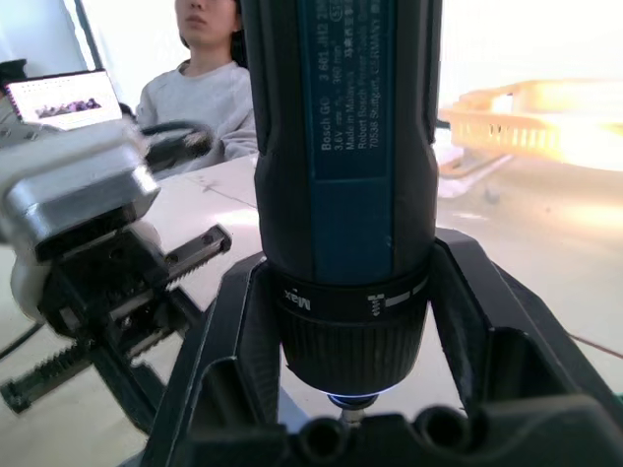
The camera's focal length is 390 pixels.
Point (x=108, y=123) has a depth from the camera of 4.8 inches.
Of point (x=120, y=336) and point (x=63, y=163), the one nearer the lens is point (x=63, y=163).
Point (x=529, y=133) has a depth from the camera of 15.9 inches.
